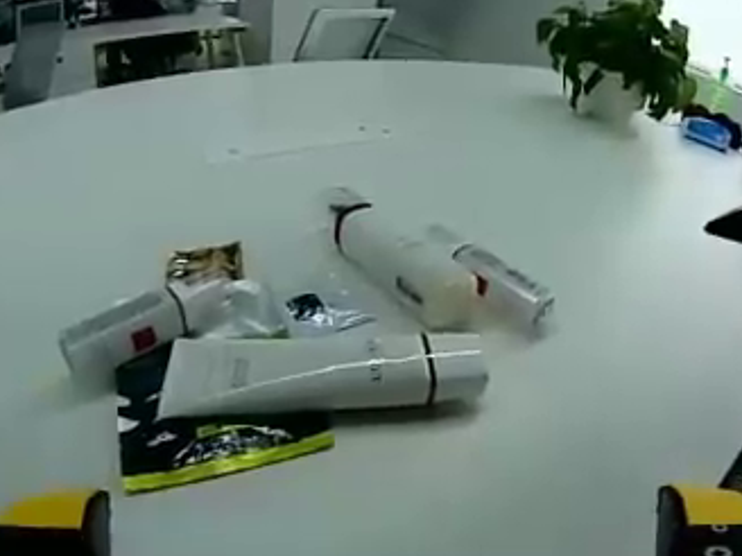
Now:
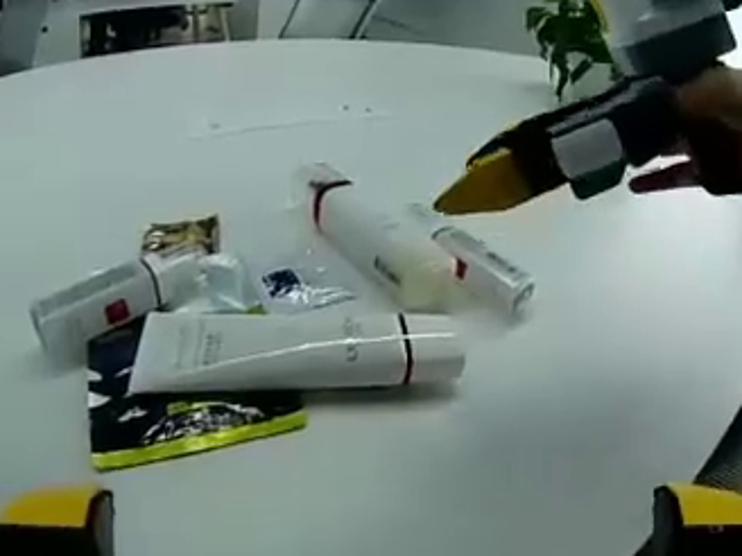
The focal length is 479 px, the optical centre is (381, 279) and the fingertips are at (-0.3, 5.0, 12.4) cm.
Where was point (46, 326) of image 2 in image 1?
[74, 354]
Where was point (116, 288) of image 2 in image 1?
[142, 316]
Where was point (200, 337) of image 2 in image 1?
[227, 362]
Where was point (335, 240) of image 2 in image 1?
[358, 263]
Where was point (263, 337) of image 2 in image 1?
[289, 361]
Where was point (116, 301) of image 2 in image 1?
[143, 329]
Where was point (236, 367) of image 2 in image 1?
[263, 390]
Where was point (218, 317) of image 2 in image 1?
[243, 342]
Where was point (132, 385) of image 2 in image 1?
[161, 410]
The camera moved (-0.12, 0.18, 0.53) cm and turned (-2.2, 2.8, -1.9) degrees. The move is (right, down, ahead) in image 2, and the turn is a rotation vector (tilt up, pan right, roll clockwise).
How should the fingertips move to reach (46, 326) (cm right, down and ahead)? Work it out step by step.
In image 1: (74, 354)
Lens distortion: too large to triangulate
Estimated depth ~ 22.8 cm
Right of the camera ~ -19.5 cm
Down from the camera ~ 2.8 cm
Offset = (right, down, depth) - fingertips = (-19.5, 2.8, 22.8) - (-0.3, 5.0, 12.4) = (-19.2, -2.2, 10.4) cm
Would the fingertips close on that exact spot? no
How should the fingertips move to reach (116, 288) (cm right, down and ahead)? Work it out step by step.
In image 1: (142, 316)
Lens distortion: too large to triangulate
Estimated depth ~ 25.8 cm
Right of the camera ~ -16.0 cm
Down from the camera ~ 0.5 cm
Offset = (right, down, depth) - fingertips = (-16.0, 0.5, 25.8) - (-0.3, 5.0, 12.4) = (-15.7, -4.5, 13.4) cm
Would the fingertips close on that exact spot? no
